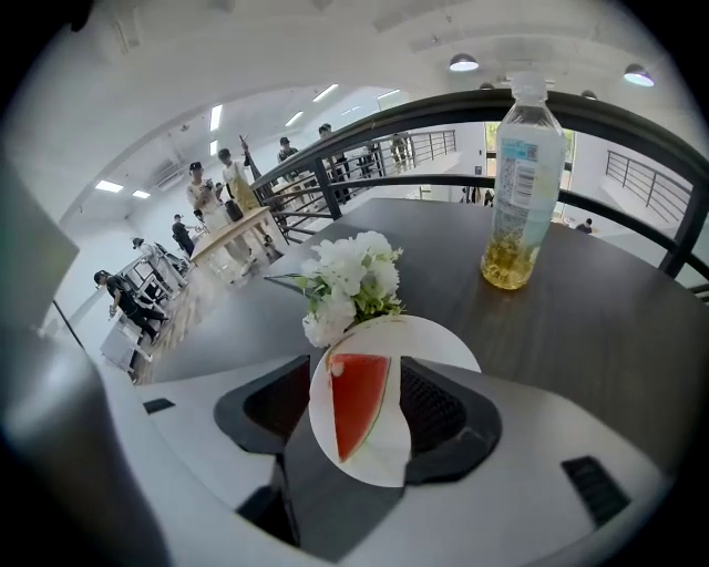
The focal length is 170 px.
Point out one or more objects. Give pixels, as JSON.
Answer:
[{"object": "watermelon slice", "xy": [357, 404]}, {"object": "clear bottle", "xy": [520, 199]}]

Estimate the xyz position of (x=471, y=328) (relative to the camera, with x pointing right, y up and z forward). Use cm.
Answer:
(12.0, -5.1, 14.9)

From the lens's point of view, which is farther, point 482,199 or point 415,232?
point 482,199

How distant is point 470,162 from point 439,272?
7.448 metres

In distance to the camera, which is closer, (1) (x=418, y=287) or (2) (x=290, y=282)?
(1) (x=418, y=287)

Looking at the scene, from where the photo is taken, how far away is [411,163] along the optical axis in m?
3.961

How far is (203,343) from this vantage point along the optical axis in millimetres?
248

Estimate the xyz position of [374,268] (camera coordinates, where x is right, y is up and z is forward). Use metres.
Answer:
(0.024, 0.012, 0.197)

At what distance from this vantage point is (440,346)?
14.0 centimetres

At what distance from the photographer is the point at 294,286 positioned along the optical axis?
0.975ft

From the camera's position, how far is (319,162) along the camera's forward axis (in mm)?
776

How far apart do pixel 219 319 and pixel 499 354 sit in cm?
44.9

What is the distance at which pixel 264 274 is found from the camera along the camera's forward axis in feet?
1.211

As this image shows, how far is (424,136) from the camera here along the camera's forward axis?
3784 millimetres

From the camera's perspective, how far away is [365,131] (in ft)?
1.529

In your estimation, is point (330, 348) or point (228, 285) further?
point (228, 285)

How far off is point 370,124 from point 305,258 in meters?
0.497

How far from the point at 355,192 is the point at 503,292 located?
3.440 metres
